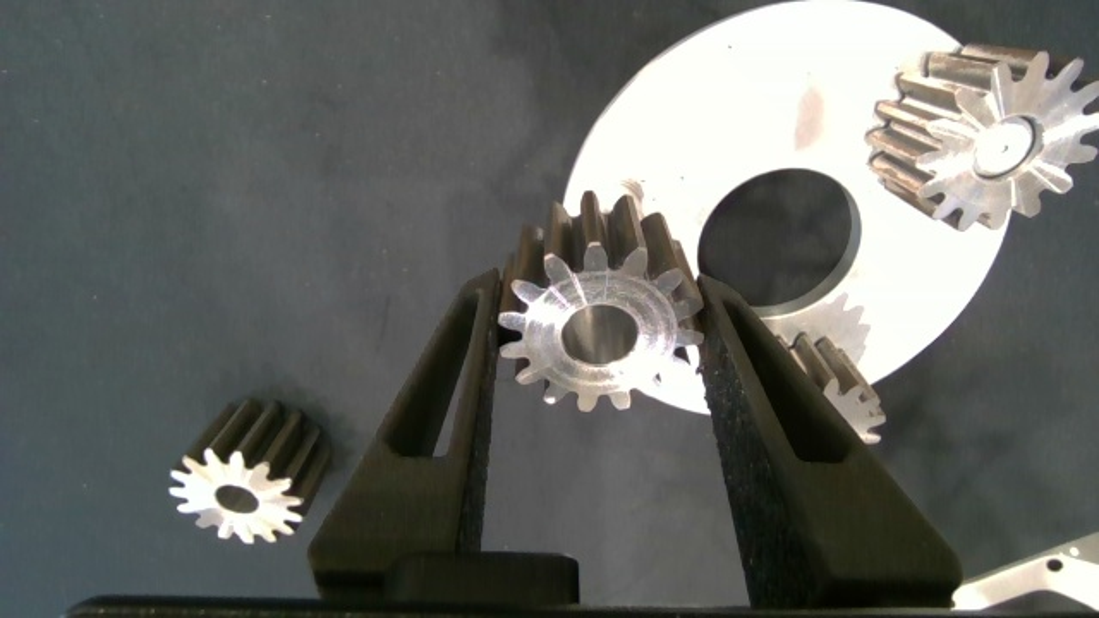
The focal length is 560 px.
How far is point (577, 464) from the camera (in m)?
0.236
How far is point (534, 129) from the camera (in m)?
0.167
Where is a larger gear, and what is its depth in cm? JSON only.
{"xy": [974, 143], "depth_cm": 13.7}
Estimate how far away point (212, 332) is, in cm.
20.5
